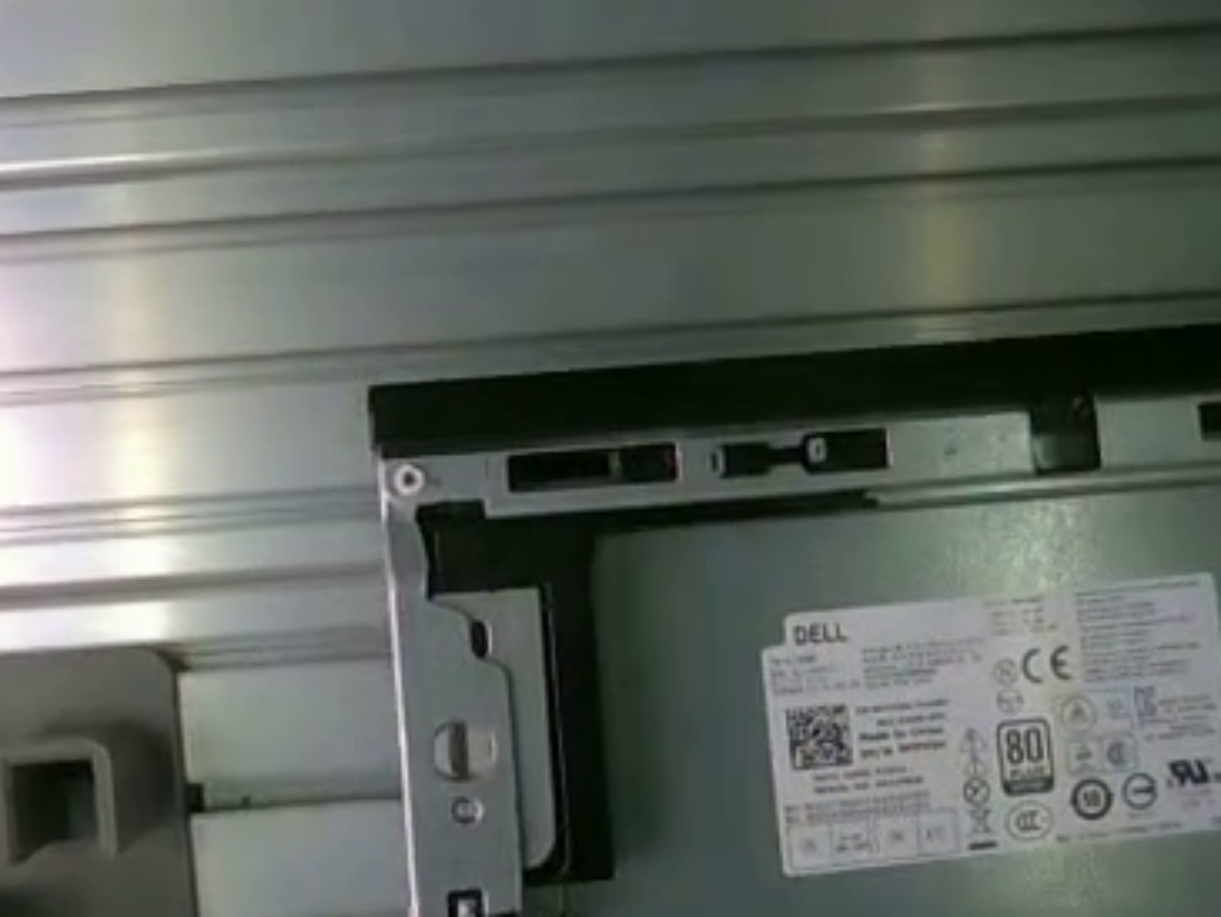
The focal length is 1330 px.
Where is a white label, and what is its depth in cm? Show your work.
Location: (1011, 721)
Endpoints: (986, 600), (1013, 849)
Size in pixels = sqrt((1013 - 986)^2 + (849 - 600)^2) = 250 px
Physical size: about 4.1 cm
Depth = focal length * physical size / size in pixels = 1330 * 4.1 / 250 = 21.8 cm
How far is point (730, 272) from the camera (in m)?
0.378
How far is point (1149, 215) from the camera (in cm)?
38.2
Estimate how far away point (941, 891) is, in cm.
21.5
